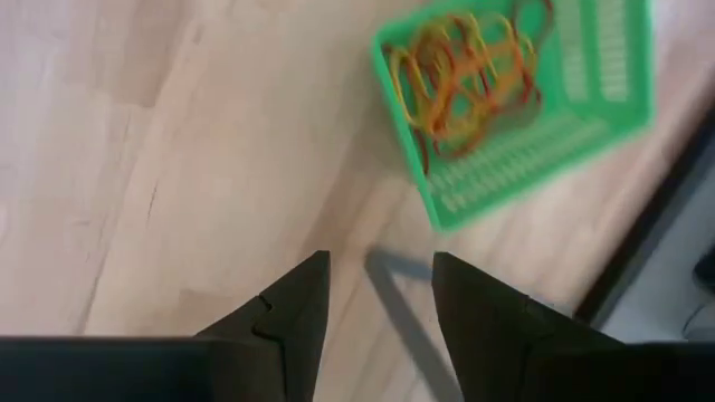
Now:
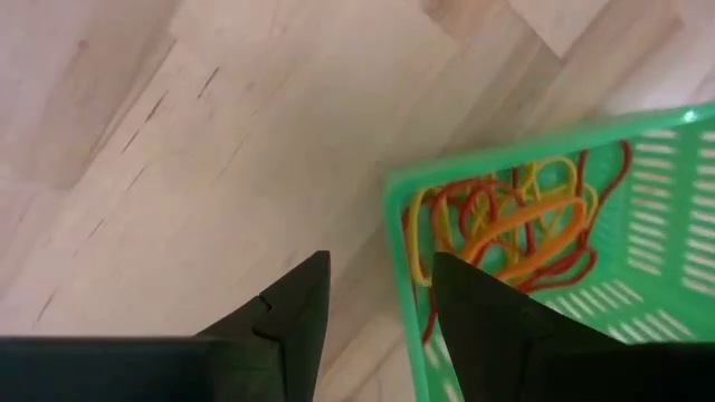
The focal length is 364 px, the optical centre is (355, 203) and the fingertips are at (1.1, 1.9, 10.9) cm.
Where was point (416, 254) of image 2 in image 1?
[404, 108]
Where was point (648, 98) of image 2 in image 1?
out of view
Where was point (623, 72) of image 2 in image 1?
out of view
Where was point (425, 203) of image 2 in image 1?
[401, 67]
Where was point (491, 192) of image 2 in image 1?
[448, 50]
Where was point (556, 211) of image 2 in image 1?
[502, 59]
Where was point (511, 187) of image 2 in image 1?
[462, 43]
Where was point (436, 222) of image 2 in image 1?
[413, 81]
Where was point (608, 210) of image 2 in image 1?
[544, 54]
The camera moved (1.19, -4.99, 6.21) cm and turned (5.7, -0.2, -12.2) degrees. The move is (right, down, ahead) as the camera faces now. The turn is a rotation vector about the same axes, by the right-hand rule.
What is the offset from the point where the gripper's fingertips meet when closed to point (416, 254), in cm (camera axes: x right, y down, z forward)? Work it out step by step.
Same point in image 1: (404, 108)
Lens distortion: small
Without the rotation = (404, 108) rotated by (-5.7, 0.2, 12.2) degrees = (419, 158)
Shift in y = 158 - 254 = -96 px
Pixels from centre = 158 - 203 = -45 px
Depth = (focal length * move down - pixels from centre * move ahead) / shift = (364 * (-4.99) - (-45) * 6.21) / (-96) = (-1816.36 - (-279.45)) / (-96) = -1536.91 / (-96) = 16.0 cm
Right of the camera = (x - centre x) * depth / focal length = (416 - 355) * 16.0 / 364 = 2.7 cm
Down from the camera = (y - centre y) * depth / focal length = (254 - 203) * 16.0 / 364 = 2.2 cm
From the fingertips = (right, down, depth) - fingertips = (2.7, 2.2, 16.0) - (1.1, 1.9, 10.9) = (1.6, 0.3, 5.1) cm
Between the fingers? no
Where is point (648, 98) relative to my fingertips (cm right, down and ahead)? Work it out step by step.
Same point in image 1: out of view, so can't triangulate
Estimated depth: about 17.6 cm
Right of the camera: about 14.4 cm
Down from the camera: about -5.1 cm
From the fingertips = (right, down, depth) - fingertips = (14.4, -5.1, 17.6) - (1.1, 1.9, 10.9) = (13.3, -7.0, 6.7) cm
Between the fingers? no
